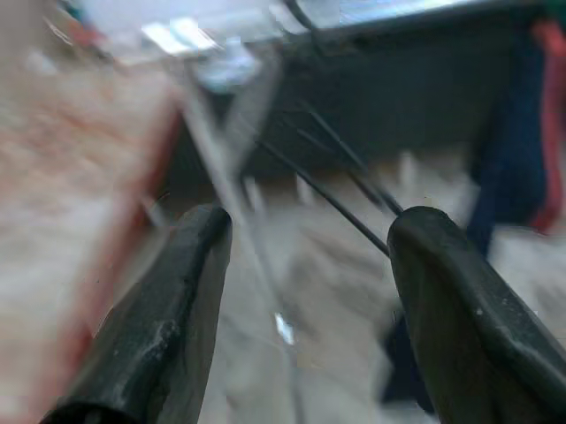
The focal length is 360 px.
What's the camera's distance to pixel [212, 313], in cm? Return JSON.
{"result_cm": 8.2}
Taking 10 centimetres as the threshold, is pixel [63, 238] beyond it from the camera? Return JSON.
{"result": true}
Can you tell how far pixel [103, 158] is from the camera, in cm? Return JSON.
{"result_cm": 31.0}
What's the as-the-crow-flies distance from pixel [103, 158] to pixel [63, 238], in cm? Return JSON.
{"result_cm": 10.5}
